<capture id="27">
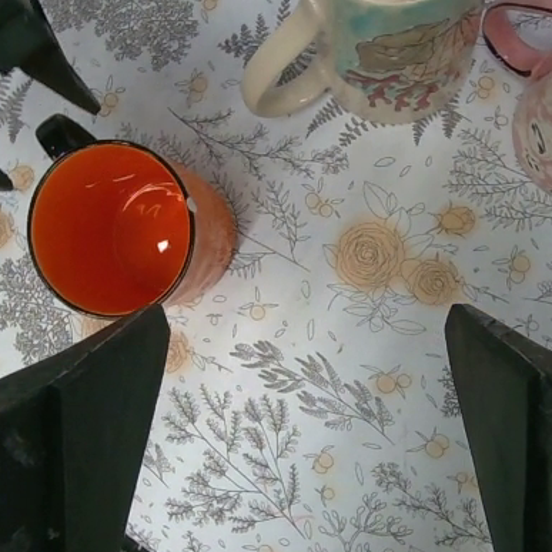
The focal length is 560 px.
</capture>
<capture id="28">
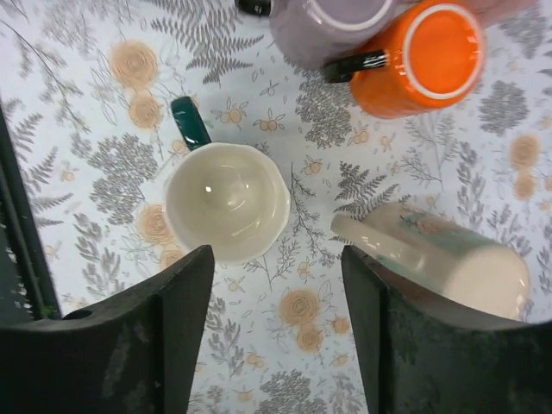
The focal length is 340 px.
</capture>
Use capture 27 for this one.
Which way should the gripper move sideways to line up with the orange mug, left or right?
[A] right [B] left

[B]

